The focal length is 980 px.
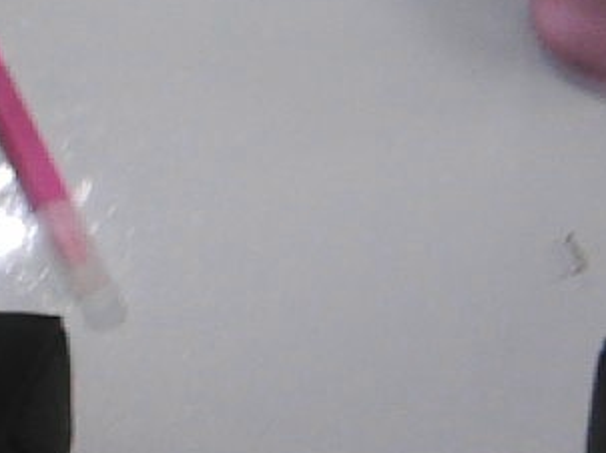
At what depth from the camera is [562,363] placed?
0.35 metres

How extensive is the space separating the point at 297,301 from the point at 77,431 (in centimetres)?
8.7

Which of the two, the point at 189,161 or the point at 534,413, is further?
the point at 189,161

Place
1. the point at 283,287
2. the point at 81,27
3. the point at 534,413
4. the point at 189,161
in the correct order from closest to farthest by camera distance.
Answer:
the point at 534,413 → the point at 283,287 → the point at 189,161 → the point at 81,27

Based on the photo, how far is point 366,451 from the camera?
0.33 meters

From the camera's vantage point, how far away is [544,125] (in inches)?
15.49

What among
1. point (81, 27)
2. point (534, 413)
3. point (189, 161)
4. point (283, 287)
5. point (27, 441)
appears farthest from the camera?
point (81, 27)

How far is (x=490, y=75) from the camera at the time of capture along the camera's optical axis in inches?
15.95

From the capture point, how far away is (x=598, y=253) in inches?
14.42

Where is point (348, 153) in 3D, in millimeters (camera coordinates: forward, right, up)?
(388, 18, 29)

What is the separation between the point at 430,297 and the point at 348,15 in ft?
0.44

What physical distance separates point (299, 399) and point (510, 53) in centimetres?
17.4

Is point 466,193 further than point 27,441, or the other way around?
point 466,193

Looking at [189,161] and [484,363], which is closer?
[484,363]

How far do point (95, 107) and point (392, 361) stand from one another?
158 millimetres

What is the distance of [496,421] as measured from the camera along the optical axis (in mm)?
337

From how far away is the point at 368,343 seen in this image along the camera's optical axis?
35.1 cm

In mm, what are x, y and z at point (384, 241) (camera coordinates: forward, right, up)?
(370, 31, -6)

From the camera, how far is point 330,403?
341mm

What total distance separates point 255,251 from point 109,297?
0.181ft

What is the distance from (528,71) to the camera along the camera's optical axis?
1.333ft

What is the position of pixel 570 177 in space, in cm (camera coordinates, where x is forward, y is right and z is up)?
(38.2, 10.5, 1.9)

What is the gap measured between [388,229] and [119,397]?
0.11 meters
